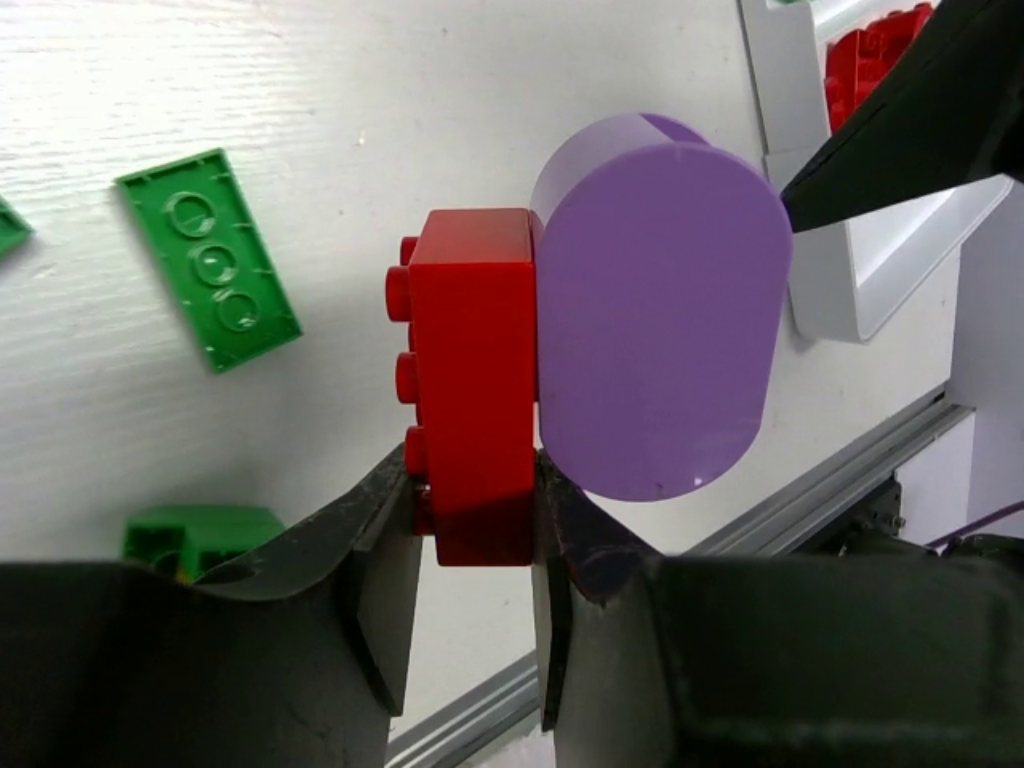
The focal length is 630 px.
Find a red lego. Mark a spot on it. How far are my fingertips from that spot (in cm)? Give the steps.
Where the fingertips would meet: pixel (477, 460), depth ≈ 14.9 cm
Red lego: pixel (460, 287), depth ≈ 9.4 cm
Ahead = object depth - fingertip depth = 9.4 - 14.9 = -5.5 cm
Right of the fingertips ≈ -0.1 cm
Down from the fingertips ≈ -3.2 cm
Distance = √(ahead² + right² + down²) = √((-5.5)² + (-0.1)² + (-3.2)²) = 6.4 cm
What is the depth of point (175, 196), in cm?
18.9
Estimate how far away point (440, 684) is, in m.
0.296
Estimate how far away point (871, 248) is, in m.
0.468
